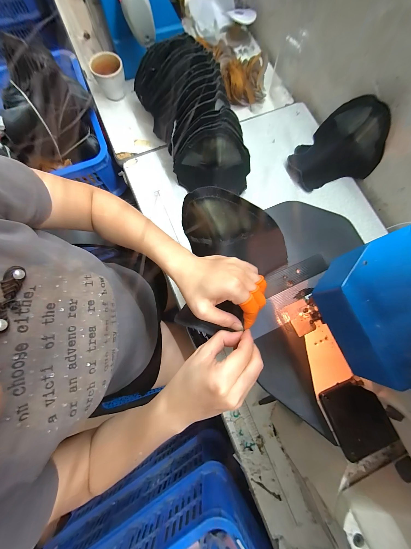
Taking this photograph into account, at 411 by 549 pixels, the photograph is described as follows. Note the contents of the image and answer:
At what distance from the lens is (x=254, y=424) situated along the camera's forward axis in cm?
39.7

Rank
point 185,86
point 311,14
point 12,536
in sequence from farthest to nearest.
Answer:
point 311,14 > point 185,86 > point 12,536

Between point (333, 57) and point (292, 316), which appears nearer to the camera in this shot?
point (292, 316)

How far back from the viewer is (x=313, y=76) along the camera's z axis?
1.613 feet

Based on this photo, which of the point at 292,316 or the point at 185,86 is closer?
the point at 292,316

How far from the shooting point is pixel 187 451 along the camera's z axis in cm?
59.7

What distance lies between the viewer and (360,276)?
6.38 inches

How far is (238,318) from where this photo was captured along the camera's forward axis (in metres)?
0.239

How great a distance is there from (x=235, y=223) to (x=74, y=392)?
0.283 m

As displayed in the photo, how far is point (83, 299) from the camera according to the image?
0.246 meters

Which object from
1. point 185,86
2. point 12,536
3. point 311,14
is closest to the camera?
point 12,536

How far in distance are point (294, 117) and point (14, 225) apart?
65.9cm

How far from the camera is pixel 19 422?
182 mm

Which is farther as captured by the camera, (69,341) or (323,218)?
(323,218)

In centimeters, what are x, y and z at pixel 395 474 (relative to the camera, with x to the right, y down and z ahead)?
(21.2, 22.4, 21.9)

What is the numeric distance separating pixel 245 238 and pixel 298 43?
1.769ft

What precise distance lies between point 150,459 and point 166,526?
0.308m

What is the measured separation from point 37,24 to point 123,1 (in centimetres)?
101.0

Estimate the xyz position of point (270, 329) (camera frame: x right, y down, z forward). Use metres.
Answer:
(0.088, 0.073, 0.262)

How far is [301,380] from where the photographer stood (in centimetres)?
24.9

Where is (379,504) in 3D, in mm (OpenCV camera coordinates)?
(178, 236, 201)

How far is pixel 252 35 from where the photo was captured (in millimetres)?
582

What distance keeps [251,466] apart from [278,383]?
270 mm
